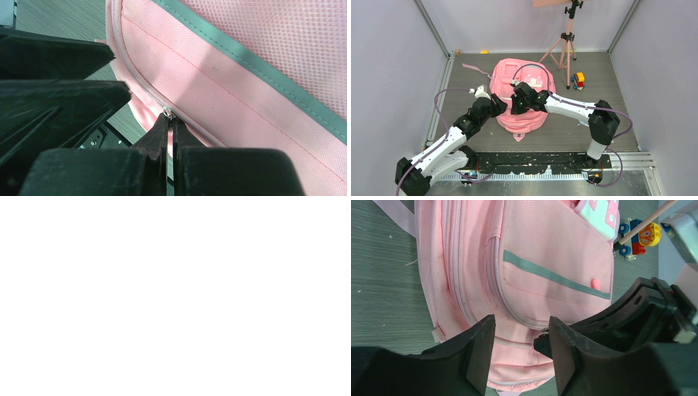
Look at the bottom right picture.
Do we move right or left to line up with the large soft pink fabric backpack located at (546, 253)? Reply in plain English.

The large soft pink fabric backpack located at (546, 253) is positioned to the gripper's right.

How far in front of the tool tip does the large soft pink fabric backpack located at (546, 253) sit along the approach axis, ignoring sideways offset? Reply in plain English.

Moving straight along its axis, the tool tip reaches the level of the large soft pink fabric backpack located at (546, 253) after 8.9cm.

